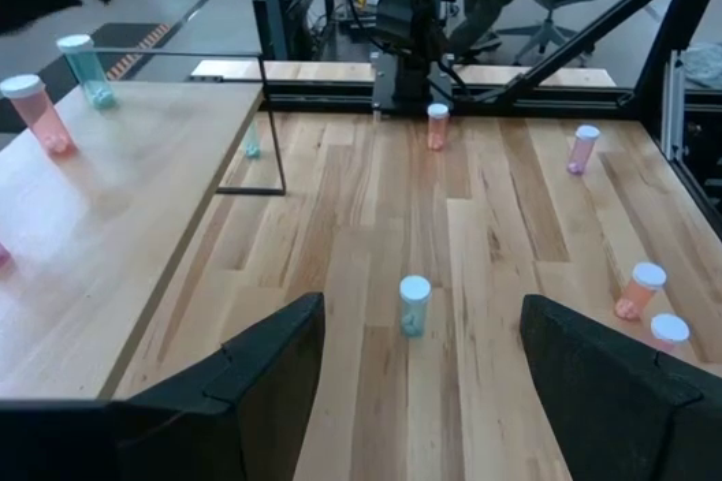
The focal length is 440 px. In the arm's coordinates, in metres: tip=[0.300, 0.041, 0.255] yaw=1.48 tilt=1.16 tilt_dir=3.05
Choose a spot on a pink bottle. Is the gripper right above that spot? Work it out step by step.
Pink bottle: pixel (22, 86)
Spot straight below the gripper: below the picture
Offset right in the picture ≈ -0.291 m
Offset up in the picture ≈ 0.252 m
Picture right, in the arm's axes = (cos(yaw), sin(yaw)) = (cos(1.48), sin(1.48)) = (0.091, 0.996)
Picture up, in the arm's axes = (-sin(yaw), cos(yaw)) = (-0.996, 0.091)
Move = offset right × picture right + offset up × picture up = -0.291 × (0.091, 0.996) + 0.252 × (-0.996, 0.091) = (-0.277, -0.267) m
Target = tip + move = (0.300, 0.041) + (-0.277, -0.267) = (0.023, -0.226) m
Distance to move = √((-0.277)² + (-0.267)²) = 0.385 m
Lined up (within 0.02 m)? 0.385 ≥ 0.02, so no
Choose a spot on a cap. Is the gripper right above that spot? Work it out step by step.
Cap: pixel (669, 328)
Spot straight below the gripper: below the picture
Offset right in the picture ≈ 0.208 m
Offset up in the picture ≈ 0.139 m
Picture right, in the arm's axes = (cos(yaw), sin(yaw)) = (cos(1.48), sin(1.48)) = (0.091, 0.996)
Picture up, in the arm's axes = (-sin(yaw), cos(yaw)) = (-0.996, 0.091)
Move = offset right × picture right + offset up × picture up = 0.208 × (0.091, 0.996) + 0.139 × (-0.996, 0.091) = (-0.120, 0.220) m
Target = tip + move = (0.300, 0.041) + (-0.120, 0.220) = (0.180, 0.261) m
Distance to move = √((-0.120)² + 0.220²) = 0.251 m
Lined up (within 0.02 m)? 0.251 ≥ 0.02, so no
